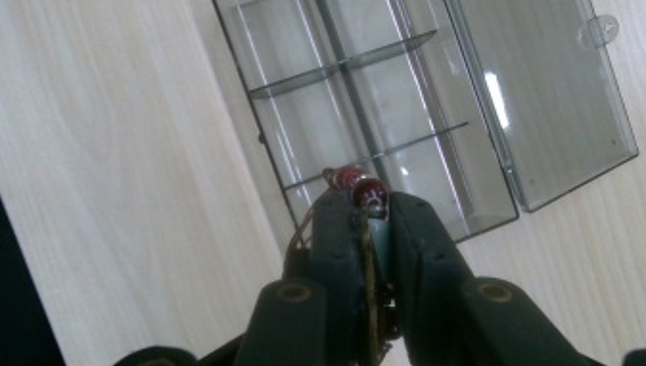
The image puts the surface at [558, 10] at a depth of 280 mm.
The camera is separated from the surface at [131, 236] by 257 mm.
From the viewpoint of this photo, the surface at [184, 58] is 261 mm away.
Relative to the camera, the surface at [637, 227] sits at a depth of 294 mm.
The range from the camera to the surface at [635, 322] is 296 mm.
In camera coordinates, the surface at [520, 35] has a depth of 277 mm.
